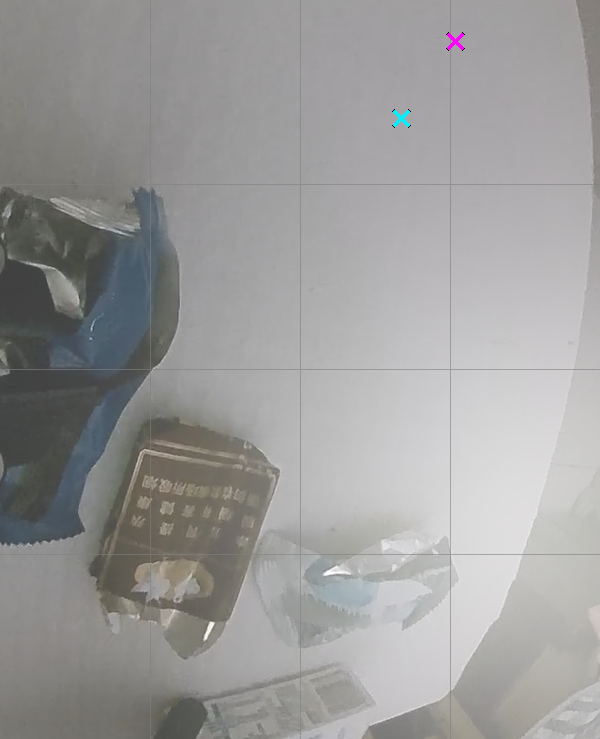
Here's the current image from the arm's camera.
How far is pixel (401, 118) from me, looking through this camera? Approx. 16.7 centimetres.
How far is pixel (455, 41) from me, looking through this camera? Approx. 16.7 centimetres.
